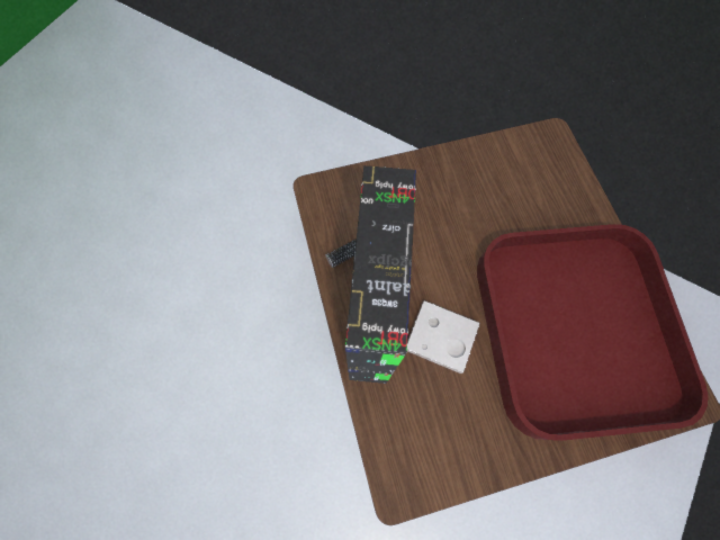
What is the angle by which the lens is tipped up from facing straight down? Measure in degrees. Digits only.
20

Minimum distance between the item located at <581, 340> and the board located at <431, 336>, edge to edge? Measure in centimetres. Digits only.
1.2

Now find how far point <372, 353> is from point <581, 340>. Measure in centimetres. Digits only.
32.5

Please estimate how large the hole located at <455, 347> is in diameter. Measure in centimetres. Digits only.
2.3

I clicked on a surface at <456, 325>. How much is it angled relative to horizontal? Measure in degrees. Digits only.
0

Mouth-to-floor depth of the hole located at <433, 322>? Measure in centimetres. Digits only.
0.7

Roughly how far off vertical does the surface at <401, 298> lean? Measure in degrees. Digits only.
90

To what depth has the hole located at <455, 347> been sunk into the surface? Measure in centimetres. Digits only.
0.7

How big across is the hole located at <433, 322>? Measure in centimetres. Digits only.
1.3

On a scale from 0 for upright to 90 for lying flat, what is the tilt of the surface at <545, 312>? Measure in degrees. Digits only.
90

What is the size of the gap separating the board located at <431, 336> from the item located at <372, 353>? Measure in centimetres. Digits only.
1.9

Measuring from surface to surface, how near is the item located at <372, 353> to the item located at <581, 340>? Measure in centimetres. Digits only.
10.6

